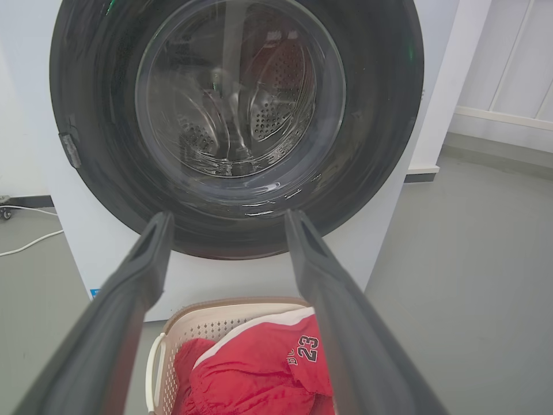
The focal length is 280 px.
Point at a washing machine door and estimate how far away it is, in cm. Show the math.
Location: (94, 115)
Opposite edges: (58, 129), (411, 129)
Span in the image = 411 - 58 = 353 px
Real span: about 48.3 cm
Depth = focal length * real span / span in the image = 280 * 48.3 / 353 = 38.3 cm
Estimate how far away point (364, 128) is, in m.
0.413
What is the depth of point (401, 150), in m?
0.419
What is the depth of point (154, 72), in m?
0.390
